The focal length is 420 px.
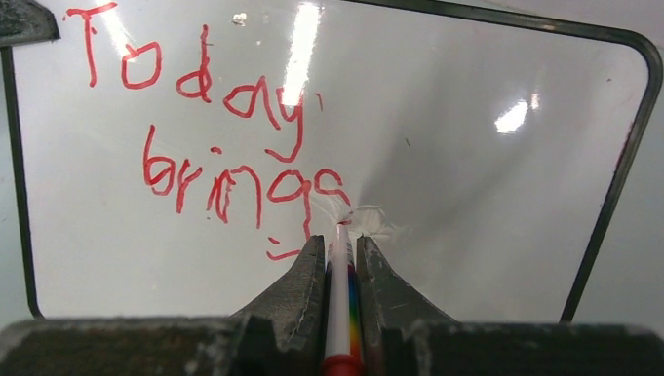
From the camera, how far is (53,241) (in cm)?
23.3

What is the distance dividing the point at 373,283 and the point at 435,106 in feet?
0.372

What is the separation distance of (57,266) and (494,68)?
251mm

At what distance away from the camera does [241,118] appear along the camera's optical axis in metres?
0.201

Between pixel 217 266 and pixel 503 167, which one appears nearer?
pixel 503 167

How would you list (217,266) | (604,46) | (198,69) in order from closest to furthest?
1. (604,46)
2. (198,69)
3. (217,266)

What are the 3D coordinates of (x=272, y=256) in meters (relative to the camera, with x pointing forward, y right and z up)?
(0.218, -0.031, -0.036)

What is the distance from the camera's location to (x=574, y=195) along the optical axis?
0.188 meters

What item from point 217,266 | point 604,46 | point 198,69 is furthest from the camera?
point 217,266

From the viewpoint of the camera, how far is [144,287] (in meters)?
0.233

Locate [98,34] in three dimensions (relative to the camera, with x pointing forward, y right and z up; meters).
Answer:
(0.199, -0.109, 0.072)

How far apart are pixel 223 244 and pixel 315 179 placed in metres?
0.061

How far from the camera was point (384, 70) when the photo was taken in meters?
0.186

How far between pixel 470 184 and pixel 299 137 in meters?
0.083

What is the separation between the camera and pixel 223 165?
0.682ft

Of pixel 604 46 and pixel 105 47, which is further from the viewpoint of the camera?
pixel 105 47

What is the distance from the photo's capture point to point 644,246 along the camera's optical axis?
1.008 ft

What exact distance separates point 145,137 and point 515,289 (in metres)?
0.198

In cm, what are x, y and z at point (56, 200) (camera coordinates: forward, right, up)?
(22.5, -14.7, -0.7)

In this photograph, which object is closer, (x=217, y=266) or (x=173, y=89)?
(x=173, y=89)

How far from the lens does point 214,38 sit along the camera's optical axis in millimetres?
193

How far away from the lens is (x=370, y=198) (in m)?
0.202

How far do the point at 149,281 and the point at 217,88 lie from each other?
113 mm
